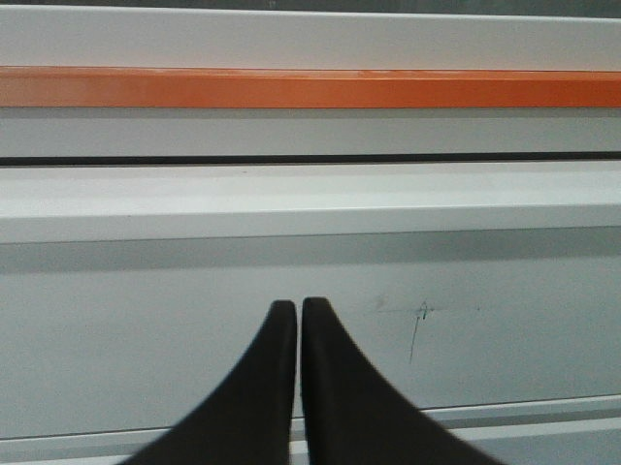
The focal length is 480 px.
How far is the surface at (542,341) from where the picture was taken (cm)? The camera is 40.5 cm from the surface at (542,341).
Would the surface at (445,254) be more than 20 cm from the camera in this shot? yes
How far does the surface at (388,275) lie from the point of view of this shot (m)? Approximately 0.354 m.
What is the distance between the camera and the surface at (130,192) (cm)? Its depth is about 31.6 cm.
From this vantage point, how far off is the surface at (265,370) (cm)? It's about 8.3 cm away.
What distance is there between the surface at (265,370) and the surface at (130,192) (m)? roughly 0.258 m
